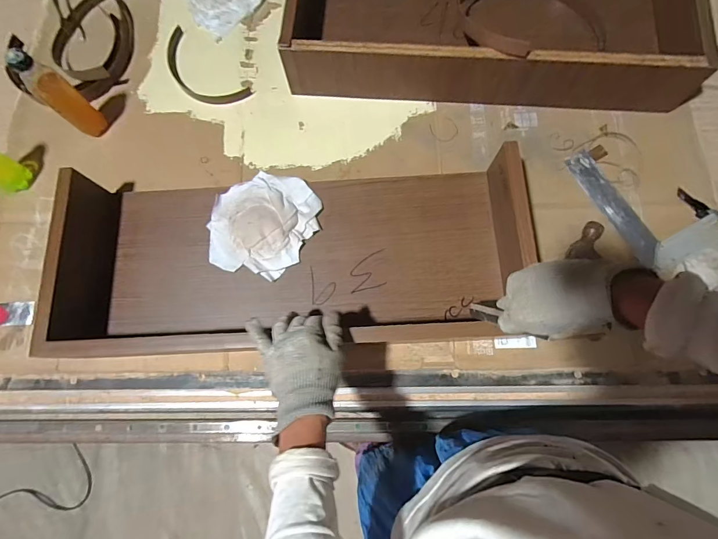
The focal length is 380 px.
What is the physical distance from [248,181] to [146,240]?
0.201 meters

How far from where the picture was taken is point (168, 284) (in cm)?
62.6

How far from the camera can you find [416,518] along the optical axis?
0.425 metres

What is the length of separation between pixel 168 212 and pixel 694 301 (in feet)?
2.284

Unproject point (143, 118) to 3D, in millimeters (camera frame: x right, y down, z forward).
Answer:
(-409, -288, 722)

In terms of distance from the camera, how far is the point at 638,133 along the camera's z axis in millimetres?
686

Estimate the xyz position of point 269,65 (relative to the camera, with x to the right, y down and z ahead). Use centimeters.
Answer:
(-17.6, -40.2, 74.8)

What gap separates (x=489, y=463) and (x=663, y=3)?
0.875 metres

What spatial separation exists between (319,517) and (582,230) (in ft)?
1.922

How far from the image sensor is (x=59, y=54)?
735 mm

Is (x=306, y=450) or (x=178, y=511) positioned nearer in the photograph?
(x=306, y=450)

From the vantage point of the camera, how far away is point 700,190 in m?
0.664

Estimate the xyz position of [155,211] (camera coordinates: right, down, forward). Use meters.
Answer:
(-0.352, -0.101, 0.657)

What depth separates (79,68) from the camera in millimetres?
759

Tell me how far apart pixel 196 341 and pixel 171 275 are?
177 millimetres

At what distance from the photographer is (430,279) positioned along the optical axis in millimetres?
621

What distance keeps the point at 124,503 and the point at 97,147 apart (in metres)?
1.130

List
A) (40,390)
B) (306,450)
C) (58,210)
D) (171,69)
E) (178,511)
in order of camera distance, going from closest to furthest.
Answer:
1. (306,450)
2. (58,210)
3. (40,390)
4. (171,69)
5. (178,511)

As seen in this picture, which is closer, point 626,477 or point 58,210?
point 626,477

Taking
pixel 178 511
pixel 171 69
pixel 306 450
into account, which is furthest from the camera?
pixel 178 511

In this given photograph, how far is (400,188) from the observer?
658 millimetres

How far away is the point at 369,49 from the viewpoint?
2.043ft

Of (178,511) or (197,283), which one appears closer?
(197,283)
